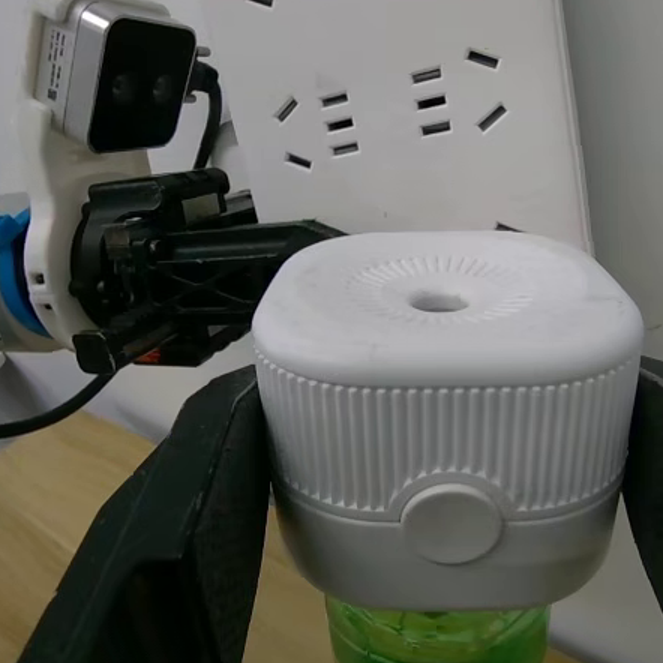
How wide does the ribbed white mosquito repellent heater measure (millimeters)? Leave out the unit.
49
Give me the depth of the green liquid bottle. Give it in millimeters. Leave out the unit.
93
